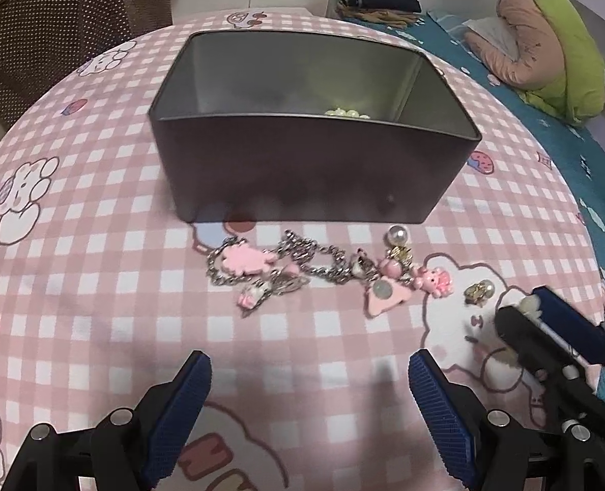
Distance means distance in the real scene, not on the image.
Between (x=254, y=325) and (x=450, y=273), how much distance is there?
0.360 feet

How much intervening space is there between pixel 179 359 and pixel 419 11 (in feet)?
5.146

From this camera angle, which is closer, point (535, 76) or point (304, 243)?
point (304, 243)

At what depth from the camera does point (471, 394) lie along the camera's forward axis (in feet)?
0.260

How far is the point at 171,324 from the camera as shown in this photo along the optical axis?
0.434 ft

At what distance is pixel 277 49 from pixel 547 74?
1.347 m

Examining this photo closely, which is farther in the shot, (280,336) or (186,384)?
(280,336)

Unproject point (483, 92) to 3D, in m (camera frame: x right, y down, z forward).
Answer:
(0.212, -0.190, 0.300)

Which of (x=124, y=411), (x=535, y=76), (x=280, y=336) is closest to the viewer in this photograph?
(x=124, y=411)

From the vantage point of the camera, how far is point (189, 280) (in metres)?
0.144

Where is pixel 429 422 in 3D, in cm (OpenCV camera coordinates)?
(4.2, 5.8, 8.6)

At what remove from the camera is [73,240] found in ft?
0.483

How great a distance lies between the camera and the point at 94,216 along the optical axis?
156mm

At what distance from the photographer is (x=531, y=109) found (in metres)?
0.963

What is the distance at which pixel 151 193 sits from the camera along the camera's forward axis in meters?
0.168

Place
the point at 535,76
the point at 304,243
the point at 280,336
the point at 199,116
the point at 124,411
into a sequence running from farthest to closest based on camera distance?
the point at 535,76 > the point at 304,243 > the point at 280,336 > the point at 199,116 > the point at 124,411

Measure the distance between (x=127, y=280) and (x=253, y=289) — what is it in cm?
6.6

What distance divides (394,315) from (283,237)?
0.225ft

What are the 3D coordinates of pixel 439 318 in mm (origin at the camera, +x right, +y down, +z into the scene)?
(71, 37, 149)

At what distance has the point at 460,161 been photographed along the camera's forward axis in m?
0.132

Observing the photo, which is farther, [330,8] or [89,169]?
[330,8]

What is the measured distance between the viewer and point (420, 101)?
0.176m

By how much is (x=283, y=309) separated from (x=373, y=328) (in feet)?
0.143
